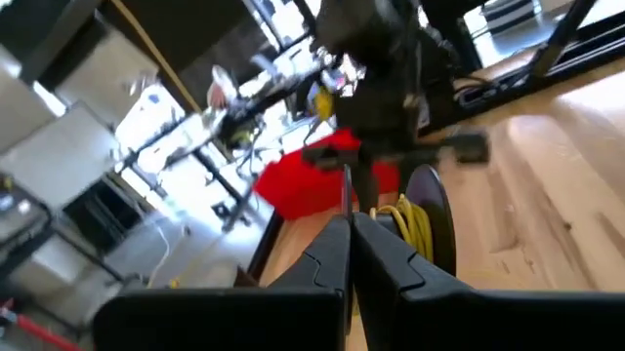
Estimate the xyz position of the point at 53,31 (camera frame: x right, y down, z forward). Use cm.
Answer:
(-284.3, -159.7, 339.2)

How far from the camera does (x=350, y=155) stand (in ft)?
1.057

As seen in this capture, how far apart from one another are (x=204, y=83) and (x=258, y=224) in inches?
73.73

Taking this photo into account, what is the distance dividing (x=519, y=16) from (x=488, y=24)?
30.9 cm

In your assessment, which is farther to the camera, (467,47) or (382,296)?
(467,47)

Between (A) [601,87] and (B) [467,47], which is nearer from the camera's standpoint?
(A) [601,87]

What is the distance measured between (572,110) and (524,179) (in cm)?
15.2

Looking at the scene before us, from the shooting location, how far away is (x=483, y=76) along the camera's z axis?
2.163 feet

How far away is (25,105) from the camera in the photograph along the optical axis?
3545 mm

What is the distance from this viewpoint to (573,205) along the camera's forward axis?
341mm

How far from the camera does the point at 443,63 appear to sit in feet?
1.775

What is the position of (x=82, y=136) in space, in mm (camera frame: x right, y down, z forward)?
(-2702, -485, 3629)

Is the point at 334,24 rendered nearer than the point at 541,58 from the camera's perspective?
Yes

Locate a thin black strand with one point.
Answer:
(347, 190)

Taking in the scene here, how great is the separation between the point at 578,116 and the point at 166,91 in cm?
392.7

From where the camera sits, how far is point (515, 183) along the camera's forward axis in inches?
16.08

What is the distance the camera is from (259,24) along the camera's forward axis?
3295mm

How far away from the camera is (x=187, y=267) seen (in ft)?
9.261
